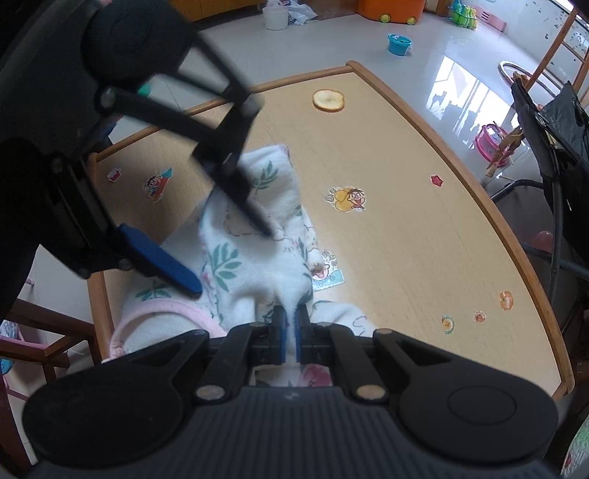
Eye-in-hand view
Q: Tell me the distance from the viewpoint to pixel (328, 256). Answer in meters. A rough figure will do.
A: 0.22
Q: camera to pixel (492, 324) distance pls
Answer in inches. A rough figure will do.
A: 8
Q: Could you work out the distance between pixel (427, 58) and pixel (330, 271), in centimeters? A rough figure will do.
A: 171
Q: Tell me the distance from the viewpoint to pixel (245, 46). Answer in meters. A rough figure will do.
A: 1.20
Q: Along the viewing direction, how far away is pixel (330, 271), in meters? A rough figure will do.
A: 0.22
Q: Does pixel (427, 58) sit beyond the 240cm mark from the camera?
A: no
